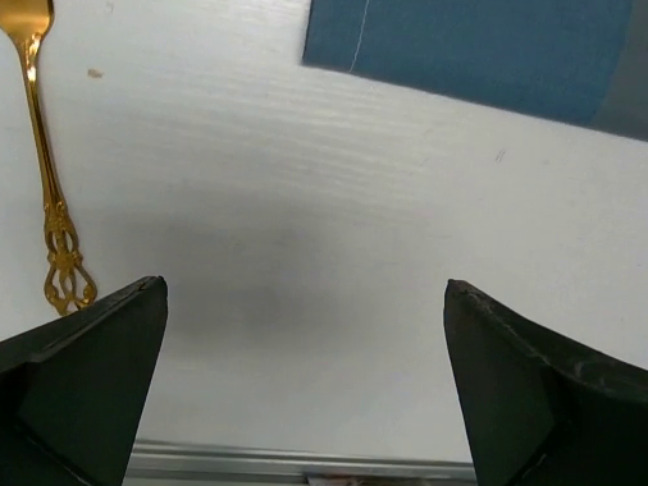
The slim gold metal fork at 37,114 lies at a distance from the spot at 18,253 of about 7 centimeters.
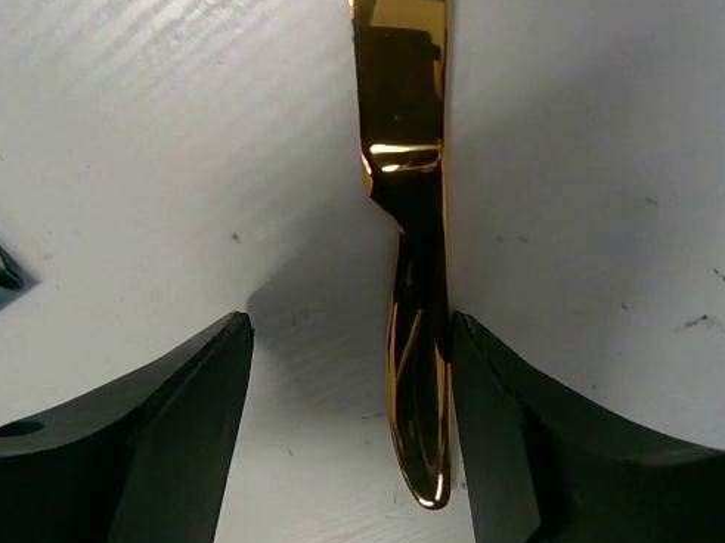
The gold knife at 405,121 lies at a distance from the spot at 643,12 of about 5 centimeters.
